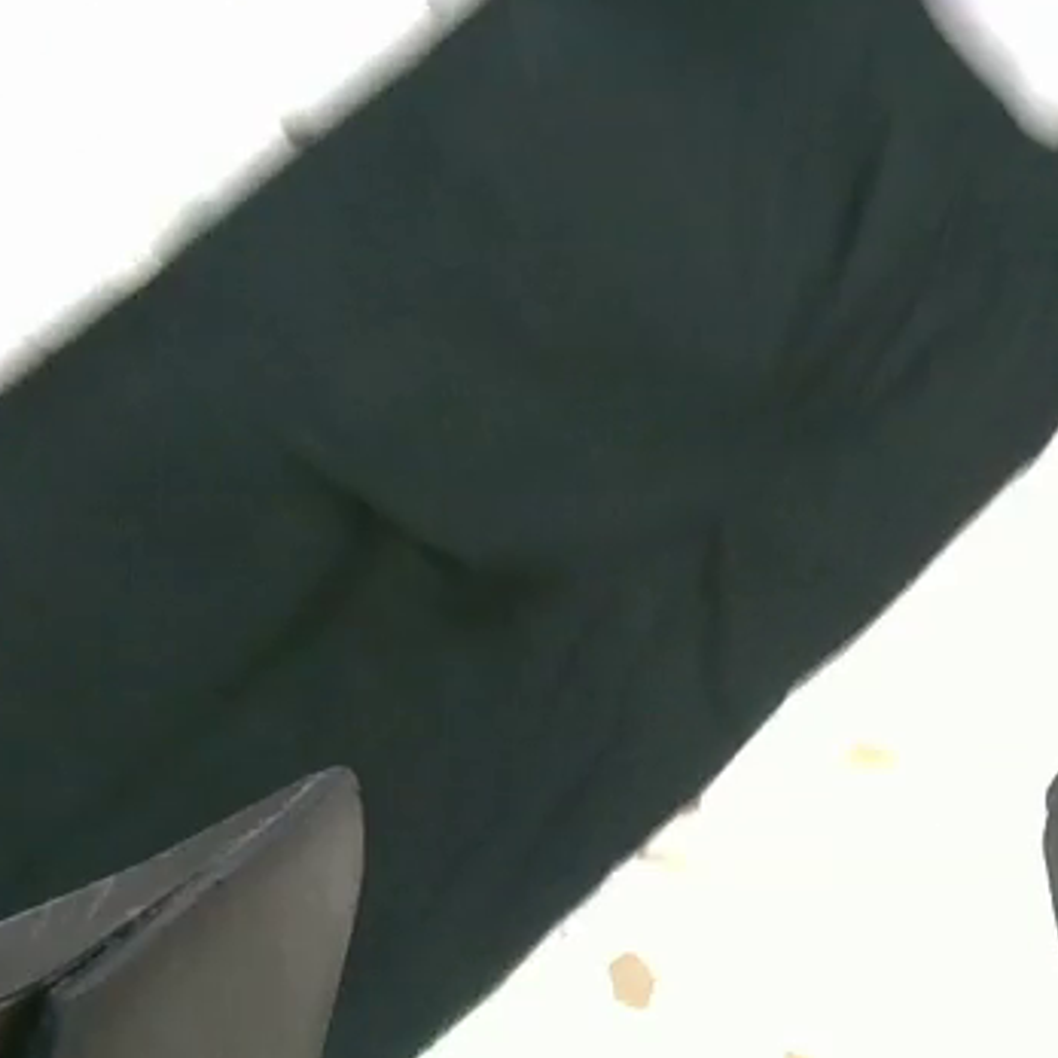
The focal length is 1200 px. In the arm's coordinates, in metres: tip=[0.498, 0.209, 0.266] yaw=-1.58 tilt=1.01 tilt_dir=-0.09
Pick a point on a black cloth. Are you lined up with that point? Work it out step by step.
Black cloth: pixel (474, 486)
Where the gripper would land if lowered vertically: (611, 812)
Offset right in the picture ≈ -0.046 m
Offset up in the picture ≈ 0.105 m
Picture right, in the arm's axes = (cos(yaw), sin(yaw)) = (cos(-1.58), sin(-1.58)) = (-0.009, -1.000)
Picture up, in the arm's axes = (-sin(yaw), cos(yaw)) = (1.000, -0.009)
Move = offset right * picture right + offset up * picture up = -0.046 * (-0.009, -1.000) + 0.105 * (1.000, -0.009) = (0.105, 0.045) m
Target = tip + move = (0.498, 0.209) + (0.105, 0.045) = (0.603, 0.254) m
Distance to move = sqrt(0.105^2 + 0.045^2) = 0.114 m
Lined up (within 0.02 m)? 0.114 >= 0.02, so no
